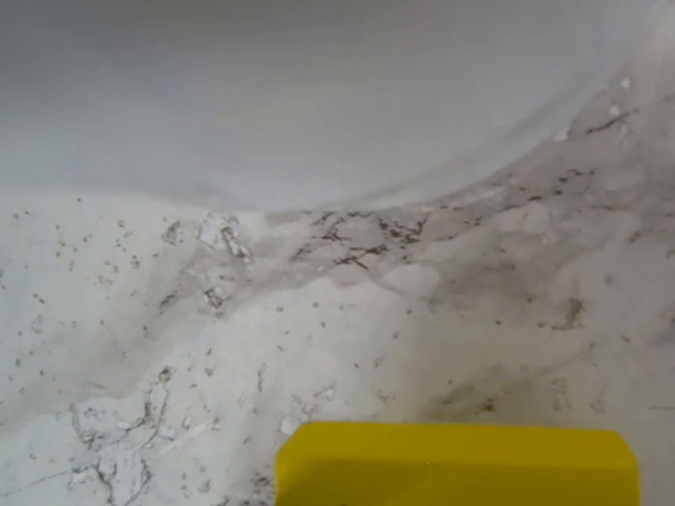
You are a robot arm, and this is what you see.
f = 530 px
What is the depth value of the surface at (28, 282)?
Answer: 18.0 cm
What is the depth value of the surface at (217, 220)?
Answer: 15.2 cm
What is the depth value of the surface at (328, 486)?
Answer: 8.8 cm
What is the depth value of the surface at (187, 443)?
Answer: 15.1 cm
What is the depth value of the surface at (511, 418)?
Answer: 11.4 cm
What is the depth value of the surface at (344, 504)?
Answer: 8.7 cm
